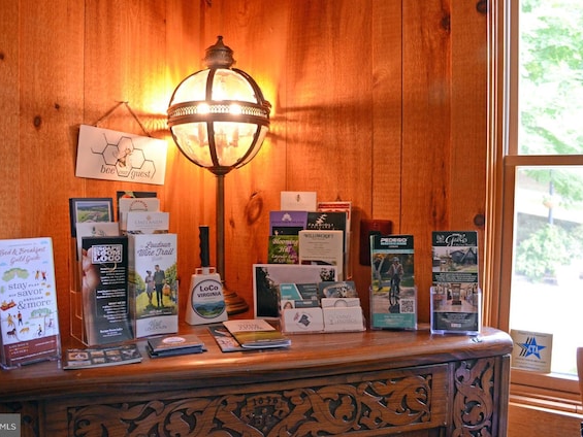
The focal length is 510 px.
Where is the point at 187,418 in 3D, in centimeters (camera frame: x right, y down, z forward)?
(-24, 46, 118)

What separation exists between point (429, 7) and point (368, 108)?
364mm

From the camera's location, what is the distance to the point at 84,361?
1.16 meters

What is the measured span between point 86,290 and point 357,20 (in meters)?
1.22

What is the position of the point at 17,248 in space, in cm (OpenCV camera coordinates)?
(-63, 7, 116)

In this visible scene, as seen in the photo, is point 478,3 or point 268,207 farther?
point 268,207

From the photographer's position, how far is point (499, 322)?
166cm

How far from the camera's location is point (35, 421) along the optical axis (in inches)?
42.2

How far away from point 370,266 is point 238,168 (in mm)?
616

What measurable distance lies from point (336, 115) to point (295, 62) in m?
0.26

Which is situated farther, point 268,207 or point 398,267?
point 268,207

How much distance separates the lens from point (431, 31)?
1.64 meters

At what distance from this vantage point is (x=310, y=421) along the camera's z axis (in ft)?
4.15

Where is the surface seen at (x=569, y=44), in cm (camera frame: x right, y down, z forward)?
(85, -54, 159)

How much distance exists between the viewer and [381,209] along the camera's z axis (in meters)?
1.71

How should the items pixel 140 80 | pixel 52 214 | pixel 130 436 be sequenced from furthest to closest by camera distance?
pixel 140 80, pixel 52 214, pixel 130 436

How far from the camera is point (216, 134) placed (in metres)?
1.64

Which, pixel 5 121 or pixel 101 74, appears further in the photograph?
pixel 101 74

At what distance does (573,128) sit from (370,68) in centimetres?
65

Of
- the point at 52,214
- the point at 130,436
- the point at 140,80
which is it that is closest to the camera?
the point at 130,436

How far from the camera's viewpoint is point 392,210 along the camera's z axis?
5.56 feet

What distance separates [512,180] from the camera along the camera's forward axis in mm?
1636

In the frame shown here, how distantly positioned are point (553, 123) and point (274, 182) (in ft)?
3.05
